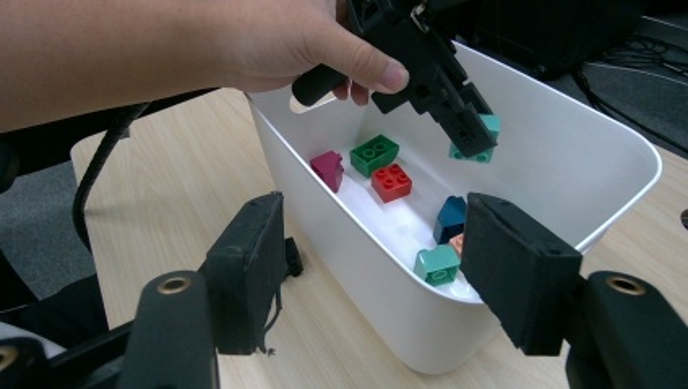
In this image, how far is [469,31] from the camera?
68.85 inches

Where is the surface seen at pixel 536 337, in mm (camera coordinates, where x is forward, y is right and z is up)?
(74, 41, -31)

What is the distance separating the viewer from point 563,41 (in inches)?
58.86

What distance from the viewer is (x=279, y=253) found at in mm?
95

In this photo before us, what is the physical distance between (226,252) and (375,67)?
0.157m

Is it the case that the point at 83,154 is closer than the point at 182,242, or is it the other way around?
the point at 182,242

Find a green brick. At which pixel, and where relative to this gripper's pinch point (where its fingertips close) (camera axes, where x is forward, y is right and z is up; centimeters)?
[374,153], offset (27.9, 2.5, 5.2)

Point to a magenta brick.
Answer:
[326, 170]

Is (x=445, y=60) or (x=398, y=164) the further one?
(x=398, y=164)

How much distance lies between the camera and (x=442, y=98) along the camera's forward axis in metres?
0.208

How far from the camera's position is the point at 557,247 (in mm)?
72

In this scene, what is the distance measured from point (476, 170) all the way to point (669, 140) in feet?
4.960

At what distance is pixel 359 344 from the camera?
283 millimetres

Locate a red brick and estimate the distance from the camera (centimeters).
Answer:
(391, 180), 36.3 centimeters

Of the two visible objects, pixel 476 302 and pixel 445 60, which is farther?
pixel 445 60

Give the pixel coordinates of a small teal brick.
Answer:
(437, 263)

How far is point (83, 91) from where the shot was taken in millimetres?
221

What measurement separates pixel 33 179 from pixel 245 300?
172.7 cm

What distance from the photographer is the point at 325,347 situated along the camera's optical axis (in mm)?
282

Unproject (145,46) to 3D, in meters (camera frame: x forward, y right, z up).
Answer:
(0.209, -0.118, 0.088)

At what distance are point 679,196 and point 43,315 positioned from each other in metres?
0.690

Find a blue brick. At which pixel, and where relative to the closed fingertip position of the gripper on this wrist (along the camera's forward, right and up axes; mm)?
[450, 218], offset (205, 87, -15)
